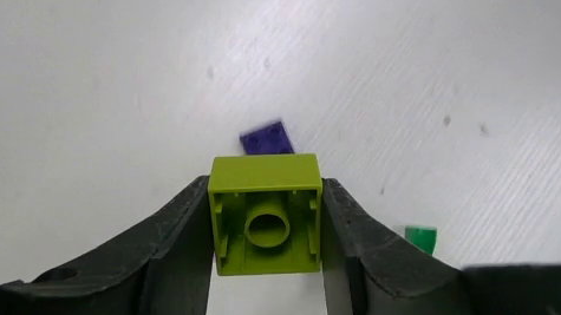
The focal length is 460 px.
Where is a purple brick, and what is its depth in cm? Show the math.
Pixel: (269, 139)
Edges: (245, 151), (287, 135)
Apparent size = √((287 - 245)² + (151 - 135)²) = 45 px
Real size ≈ 3.0 cm
Depth = focal length × real size / apparent size = 460 × 3.0 / 45 = 30.7 cm
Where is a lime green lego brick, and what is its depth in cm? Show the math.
Pixel: (263, 196)
Edges: (263, 156), (268, 273)
Apparent size = √((268 - 263)² + (273 - 156)²) = 117 px
Real size ≈ 3.6 cm
Depth = focal length × real size / apparent size = 460 × 3.6 / 117 = 14.2 cm
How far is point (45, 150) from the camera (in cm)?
32.0
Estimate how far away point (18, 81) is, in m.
0.328
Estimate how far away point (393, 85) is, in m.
0.334
